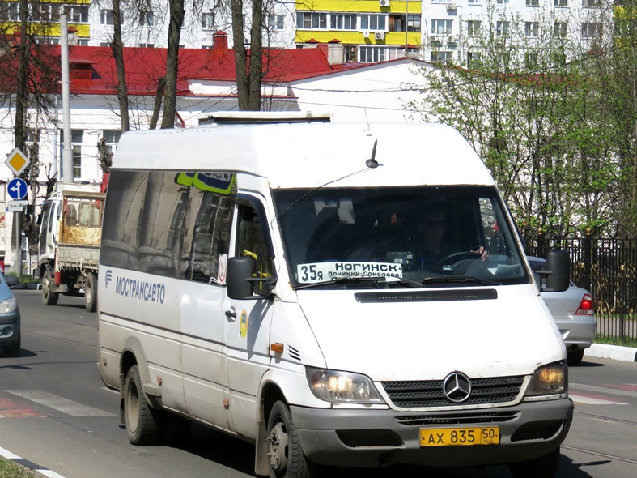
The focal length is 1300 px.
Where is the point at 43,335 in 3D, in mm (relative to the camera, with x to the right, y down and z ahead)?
(-4879, 1716, 23101)

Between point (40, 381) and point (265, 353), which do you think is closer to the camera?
point (265, 353)

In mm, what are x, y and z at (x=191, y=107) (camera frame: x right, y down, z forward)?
(-7014, -7262, 71880)

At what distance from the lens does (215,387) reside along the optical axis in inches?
353

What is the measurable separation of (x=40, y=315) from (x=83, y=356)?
33.4 feet

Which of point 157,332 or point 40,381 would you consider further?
point 40,381

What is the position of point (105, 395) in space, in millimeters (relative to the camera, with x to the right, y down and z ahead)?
(-2346, 1727, 14338)

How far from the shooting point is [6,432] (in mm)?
11408

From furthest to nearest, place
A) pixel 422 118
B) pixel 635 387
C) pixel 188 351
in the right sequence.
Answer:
pixel 422 118 > pixel 635 387 > pixel 188 351

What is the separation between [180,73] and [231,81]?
16.8 ft

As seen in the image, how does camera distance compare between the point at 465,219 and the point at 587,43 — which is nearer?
the point at 465,219

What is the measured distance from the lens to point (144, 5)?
33108mm

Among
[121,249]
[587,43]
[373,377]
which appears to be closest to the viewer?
[373,377]

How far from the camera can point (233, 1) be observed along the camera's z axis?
30940 millimetres

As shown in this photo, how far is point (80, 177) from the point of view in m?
75.7

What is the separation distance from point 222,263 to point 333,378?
176cm

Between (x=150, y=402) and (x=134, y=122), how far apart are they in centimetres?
5529

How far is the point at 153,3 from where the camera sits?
34.5 metres

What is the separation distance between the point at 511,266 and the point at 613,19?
1399 inches

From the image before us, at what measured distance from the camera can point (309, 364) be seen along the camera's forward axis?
7.60 m

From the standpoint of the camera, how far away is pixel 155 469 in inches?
370

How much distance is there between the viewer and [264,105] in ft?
206

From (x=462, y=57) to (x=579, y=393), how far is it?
25124 mm
